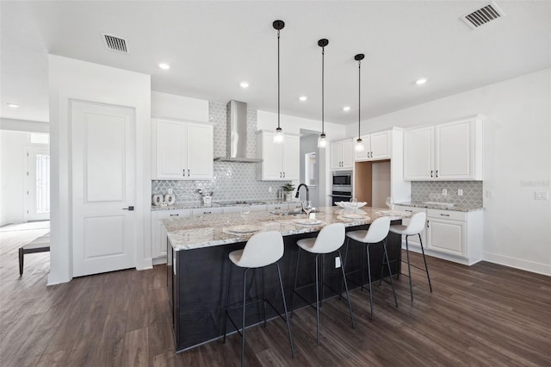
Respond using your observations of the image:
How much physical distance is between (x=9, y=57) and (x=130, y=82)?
1442 millimetres

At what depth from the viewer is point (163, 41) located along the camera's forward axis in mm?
2688

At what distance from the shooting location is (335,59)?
10.0ft

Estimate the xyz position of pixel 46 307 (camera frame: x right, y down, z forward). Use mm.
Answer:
(-2328, 1267, 2420)

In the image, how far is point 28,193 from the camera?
7000mm

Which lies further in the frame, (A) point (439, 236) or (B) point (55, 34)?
(A) point (439, 236)

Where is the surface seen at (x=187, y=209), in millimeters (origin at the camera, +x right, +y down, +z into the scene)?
(-1410, 420, 3797)

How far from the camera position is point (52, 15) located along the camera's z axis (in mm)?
2285

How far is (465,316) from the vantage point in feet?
7.52

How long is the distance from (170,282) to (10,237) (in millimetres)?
5764

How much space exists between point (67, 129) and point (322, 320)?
379cm

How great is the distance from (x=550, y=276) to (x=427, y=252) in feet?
4.75

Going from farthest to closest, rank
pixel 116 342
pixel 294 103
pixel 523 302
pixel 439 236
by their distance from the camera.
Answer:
pixel 294 103
pixel 439 236
pixel 523 302
pixel 116 342

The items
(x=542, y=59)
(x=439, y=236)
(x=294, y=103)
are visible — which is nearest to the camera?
(x=542, y=59)

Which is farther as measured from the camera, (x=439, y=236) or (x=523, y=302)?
(x=439, y=236)

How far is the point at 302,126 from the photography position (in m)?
5.90

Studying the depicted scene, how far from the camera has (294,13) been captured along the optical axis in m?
2.22

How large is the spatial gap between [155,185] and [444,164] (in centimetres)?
506

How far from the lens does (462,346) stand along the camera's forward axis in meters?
1.88

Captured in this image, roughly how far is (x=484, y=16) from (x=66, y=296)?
17.0 ft

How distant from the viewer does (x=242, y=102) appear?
4.69 metres

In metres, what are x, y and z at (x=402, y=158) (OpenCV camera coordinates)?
(2.60, -0.52, 4.86)
